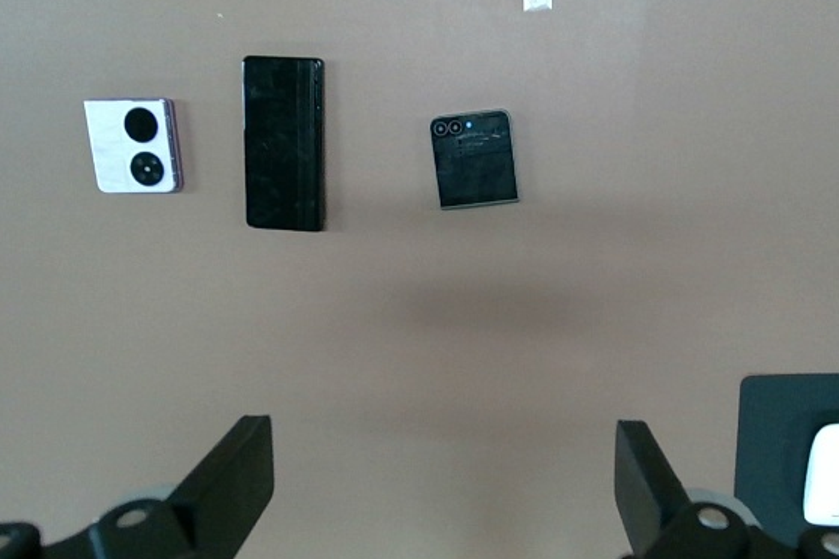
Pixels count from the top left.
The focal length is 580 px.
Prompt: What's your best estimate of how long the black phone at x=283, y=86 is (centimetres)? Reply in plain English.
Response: The real-world length of the black phone at x=283, y=86 comes to approximately 15.4 cm.

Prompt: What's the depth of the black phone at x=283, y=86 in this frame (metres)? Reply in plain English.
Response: The black phone at x=283, y=86 is at a depth of 0.511 m.

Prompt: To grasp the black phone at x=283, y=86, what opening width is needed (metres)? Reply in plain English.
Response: To grasp the black phone at x=283, y=86, the gripper must open about 0.072 m.

